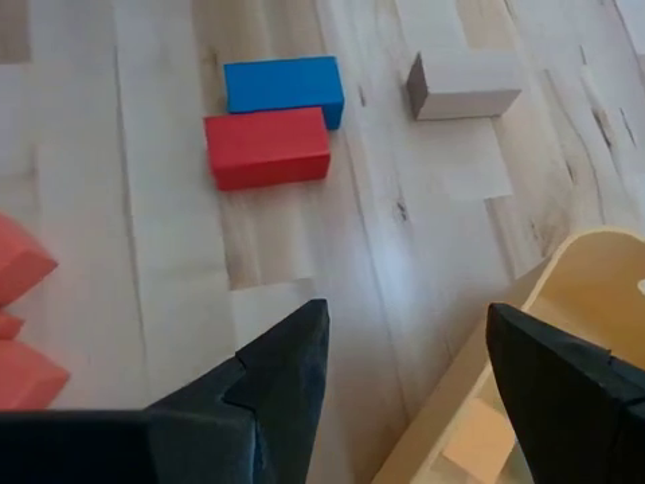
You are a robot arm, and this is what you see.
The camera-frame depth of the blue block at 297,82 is 230 mm.
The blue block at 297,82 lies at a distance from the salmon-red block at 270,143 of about 38 mm.
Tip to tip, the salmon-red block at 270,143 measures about 60 mm.
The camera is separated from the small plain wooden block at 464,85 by 249 mm.
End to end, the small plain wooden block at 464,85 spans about 67 mm.
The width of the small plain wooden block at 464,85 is 38 mm.
